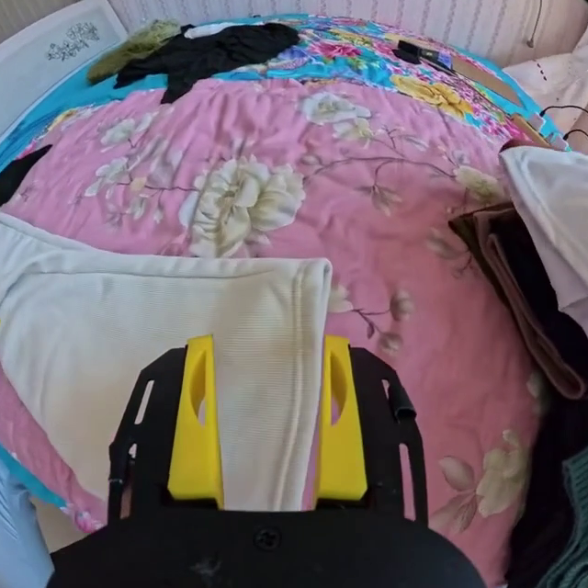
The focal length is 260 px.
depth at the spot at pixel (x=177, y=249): 0.26 m
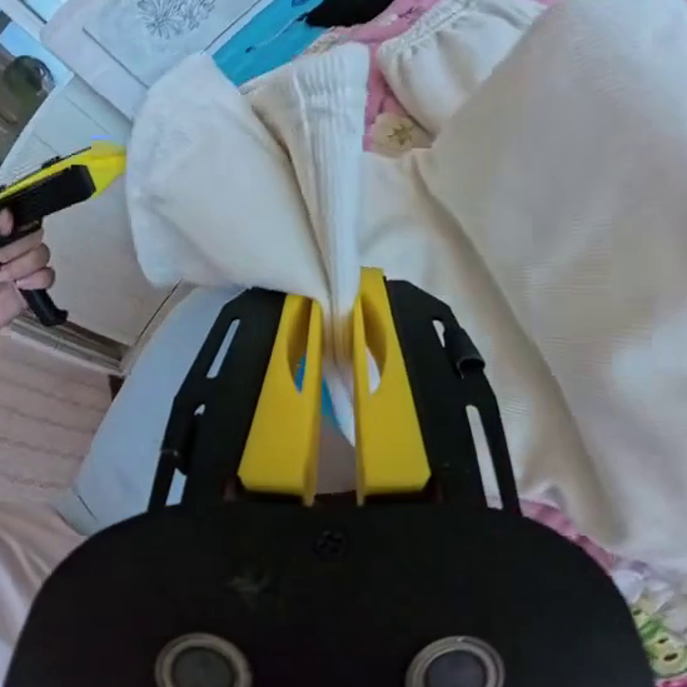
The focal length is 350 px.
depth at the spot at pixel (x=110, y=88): 0.66 m
